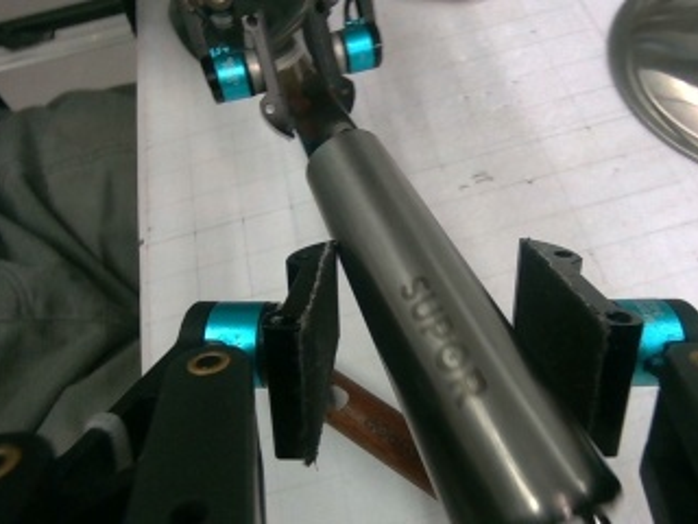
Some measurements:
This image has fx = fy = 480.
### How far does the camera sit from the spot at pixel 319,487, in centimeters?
Approx. 17.2cm.

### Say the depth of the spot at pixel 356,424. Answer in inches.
Approx. 6.4in.

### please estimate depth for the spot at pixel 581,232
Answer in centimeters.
Approx. 19.3cm.

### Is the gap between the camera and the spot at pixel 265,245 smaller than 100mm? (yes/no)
No.

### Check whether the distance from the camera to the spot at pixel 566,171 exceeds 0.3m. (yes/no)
No.

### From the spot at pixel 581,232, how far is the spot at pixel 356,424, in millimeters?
Approx. 121mm.

